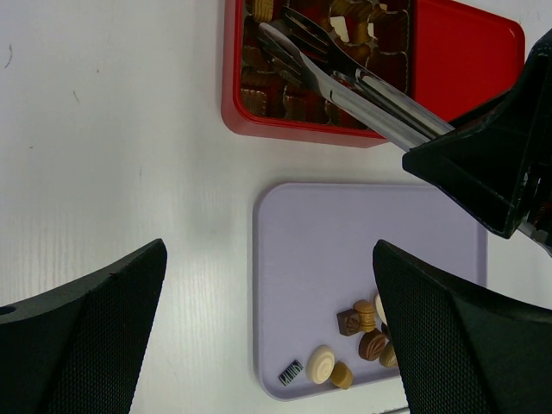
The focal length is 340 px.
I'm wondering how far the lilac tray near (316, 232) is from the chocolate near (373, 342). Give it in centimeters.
approximately 13.7 centimeters

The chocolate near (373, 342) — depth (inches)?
approximately 14.5 inches

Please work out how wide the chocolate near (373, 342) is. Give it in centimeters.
approximately 2.5 centimeters

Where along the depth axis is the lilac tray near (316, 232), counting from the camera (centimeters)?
approximately 36.0 centimeters

